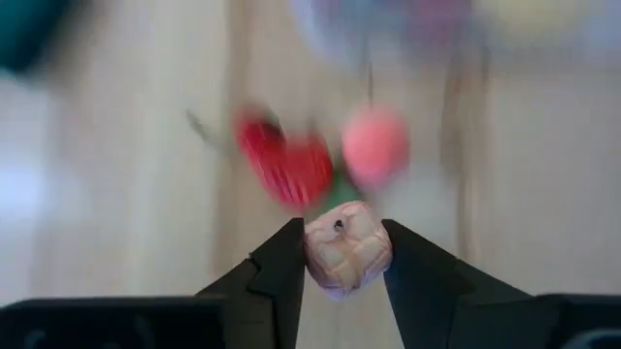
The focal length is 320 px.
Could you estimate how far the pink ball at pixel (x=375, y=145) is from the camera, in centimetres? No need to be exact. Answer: 13
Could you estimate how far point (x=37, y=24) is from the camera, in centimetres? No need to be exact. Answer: 17
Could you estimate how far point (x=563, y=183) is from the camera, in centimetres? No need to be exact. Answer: 14
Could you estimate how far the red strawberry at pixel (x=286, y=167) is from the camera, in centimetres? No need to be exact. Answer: 13
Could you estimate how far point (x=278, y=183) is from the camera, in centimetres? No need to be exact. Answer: 13
